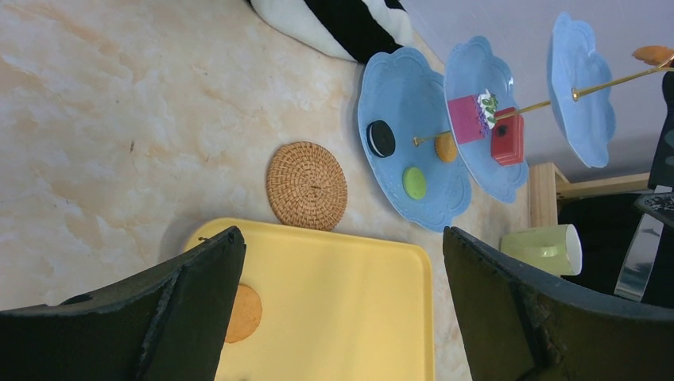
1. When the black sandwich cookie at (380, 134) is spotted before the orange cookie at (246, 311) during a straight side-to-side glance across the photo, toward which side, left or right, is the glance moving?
left
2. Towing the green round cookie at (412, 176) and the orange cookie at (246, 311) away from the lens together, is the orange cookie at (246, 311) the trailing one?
yes
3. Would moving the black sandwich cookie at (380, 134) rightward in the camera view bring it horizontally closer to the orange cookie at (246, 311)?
no
